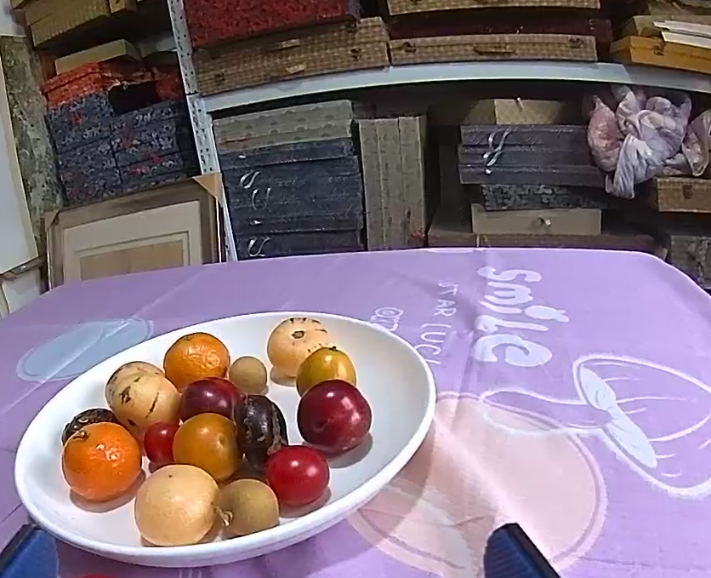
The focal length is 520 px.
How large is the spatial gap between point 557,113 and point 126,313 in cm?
121.8

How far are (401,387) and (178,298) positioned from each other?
1.302 feet

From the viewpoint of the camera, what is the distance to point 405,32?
1241 millimetres

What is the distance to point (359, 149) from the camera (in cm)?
139.7

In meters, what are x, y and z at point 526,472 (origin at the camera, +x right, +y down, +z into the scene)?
(0.097, 0.096, 0.265)

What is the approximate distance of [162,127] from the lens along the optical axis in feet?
4.880

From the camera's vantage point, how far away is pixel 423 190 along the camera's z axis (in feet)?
4.565

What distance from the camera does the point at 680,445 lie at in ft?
0.879

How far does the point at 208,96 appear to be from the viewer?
1.370 m

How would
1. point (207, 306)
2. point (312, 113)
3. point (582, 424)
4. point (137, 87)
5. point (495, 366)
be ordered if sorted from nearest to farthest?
point (582, 424) → point (495, 366) → point (207, 306) → point (312, 113) → point (137, 87)

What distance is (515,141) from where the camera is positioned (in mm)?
1266

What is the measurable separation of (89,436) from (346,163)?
1.225m

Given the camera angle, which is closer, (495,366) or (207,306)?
(495,366)

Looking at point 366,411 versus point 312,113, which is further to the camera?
point 312,113

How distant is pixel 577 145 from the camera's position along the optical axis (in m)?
1.230

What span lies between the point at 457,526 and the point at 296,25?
1.246 m

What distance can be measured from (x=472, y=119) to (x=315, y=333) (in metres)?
1.136

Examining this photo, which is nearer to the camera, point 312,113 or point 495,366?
point 495,366

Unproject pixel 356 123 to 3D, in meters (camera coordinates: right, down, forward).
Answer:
(0.015, -0.452, 1.375)

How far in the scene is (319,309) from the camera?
52.7 cm

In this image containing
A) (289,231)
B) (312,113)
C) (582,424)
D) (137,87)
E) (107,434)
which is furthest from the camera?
(137,87)

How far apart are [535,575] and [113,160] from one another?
175.0 cm

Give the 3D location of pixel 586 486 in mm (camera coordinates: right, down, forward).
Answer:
(129, 99, 249)
